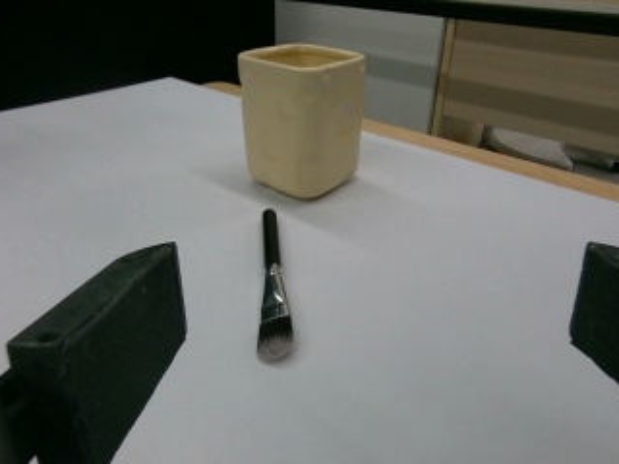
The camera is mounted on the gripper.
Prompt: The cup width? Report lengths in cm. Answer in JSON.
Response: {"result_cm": 9.6}

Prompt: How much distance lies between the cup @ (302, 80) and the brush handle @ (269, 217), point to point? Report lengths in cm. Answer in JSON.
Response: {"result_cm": 10.1}

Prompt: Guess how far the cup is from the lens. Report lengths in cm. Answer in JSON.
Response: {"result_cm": 29.5}

